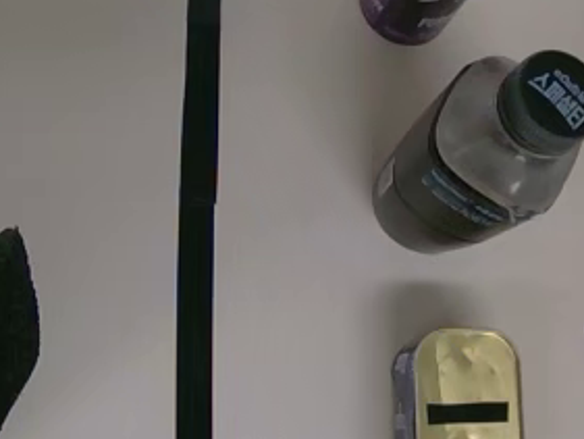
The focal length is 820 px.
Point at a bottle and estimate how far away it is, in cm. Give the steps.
Pixel: (485, 161)
Endpoints: (429, 107), (554, 200)
Apparent span = √((554 - 429)² + (200 - 107)²) = 156 px
Real span ≈ 6.9 cm
Distance = focal length · real span / apparent span = 820 · 6.9 / 156 = 36.3 cm
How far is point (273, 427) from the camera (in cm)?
41.8
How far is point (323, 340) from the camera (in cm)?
43.8
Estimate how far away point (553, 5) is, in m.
0.540
